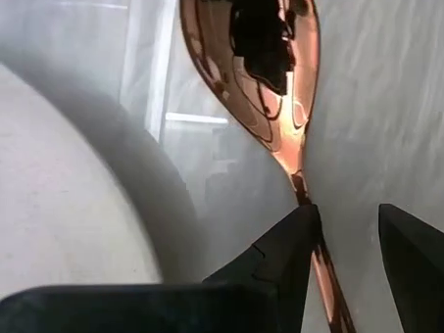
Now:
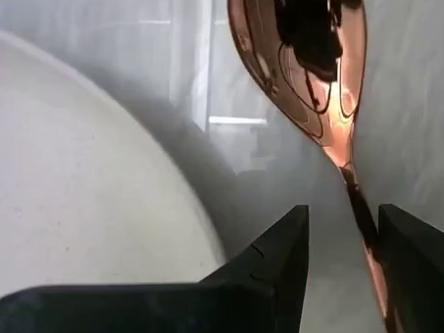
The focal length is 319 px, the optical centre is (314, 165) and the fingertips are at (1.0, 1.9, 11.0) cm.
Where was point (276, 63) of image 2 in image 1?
[229, 67]
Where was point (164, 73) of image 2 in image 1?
[108, 68]
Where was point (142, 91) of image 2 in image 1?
[81, 85]
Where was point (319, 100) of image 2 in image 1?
[269, 107]
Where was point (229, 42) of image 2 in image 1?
[181, 41]
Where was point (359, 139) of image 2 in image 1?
[309, 148]
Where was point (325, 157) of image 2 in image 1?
[275, 162]
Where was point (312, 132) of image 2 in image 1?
[261, 136]
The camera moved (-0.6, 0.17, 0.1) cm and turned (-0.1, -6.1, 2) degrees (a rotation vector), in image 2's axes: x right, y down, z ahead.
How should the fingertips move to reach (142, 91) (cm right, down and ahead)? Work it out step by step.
Match in image 1: (81, 85)
Lens distortion: small, but the point shifts too little to triangulate reliably
Estimated depth ≈ 10.5 cm
Right of the camera = (x - centre x) * depth / focal length = (142 - 314) * 10.5 / 319 = -5.7 cm
Down from the camera = (y - centre y) * depth / focal length = (91 - 165) * 10.5 / 319 = -2.4 cm
From the fingertips = (right, down, depth) - fingertips = (-5.7, -2.4, 10.5) - (1.0, 1.9, 11.0) = (-6.7, -4.3, -0.5) cm
Would the fingertips close on that exact spot? no
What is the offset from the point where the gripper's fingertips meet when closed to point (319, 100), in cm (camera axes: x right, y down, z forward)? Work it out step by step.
Match in image 1: (269, 107)
Lens distortion: small
Without the rotation = (269, 107) rotated by (0.1, 6.1, -2) degrees = (301, 108)
Parallax in x = 301 - 319 = -18 px
Pixels from centre = 301 - 314 = -13 px
Depth = (focal length * move right - pixels from centre * move ahead) / parallax = (319 * (-0.6) - (-13) * 0.1) / (-18) = (-191.4 - (-1.3)) / (-18) = -190.1 / (-18) = 10.6 cm
Right of the camera = (x - centre x) * depth / focal length = (319 - 314) * 10.6 / 319 = 0.2 cm
Down from the camera = (y - centre y) * depth / focal length = (100 - 165) * 10.6 / 319 = -2.2 cm
From the fingertips = (right, down, depth) - fingertips = (0.2, -2.2, 10.6) - (1.0, 1.9, 11.0) = (-0.8, -4.1, -0.4) cm
Would the fingertips close on that exact spot? no
